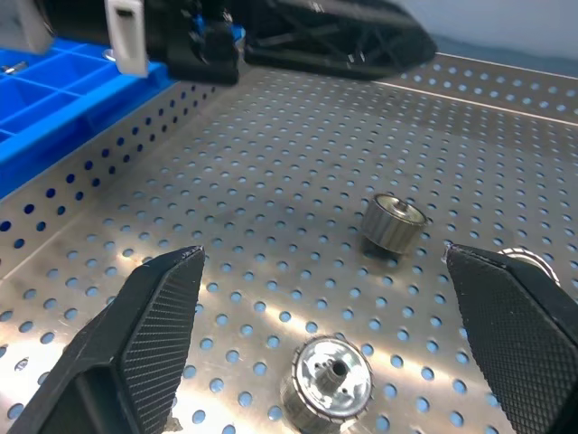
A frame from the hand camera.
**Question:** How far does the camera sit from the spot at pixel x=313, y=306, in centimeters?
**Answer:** 22.5cm

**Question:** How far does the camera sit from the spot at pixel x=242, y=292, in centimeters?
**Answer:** 22.8cm

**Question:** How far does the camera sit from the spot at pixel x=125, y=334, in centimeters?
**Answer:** 6.2cm

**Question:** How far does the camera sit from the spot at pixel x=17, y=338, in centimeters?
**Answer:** 19.6cm

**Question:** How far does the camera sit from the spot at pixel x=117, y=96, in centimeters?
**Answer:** 27.6cm

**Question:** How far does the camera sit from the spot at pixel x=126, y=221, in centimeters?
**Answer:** 26.2cm

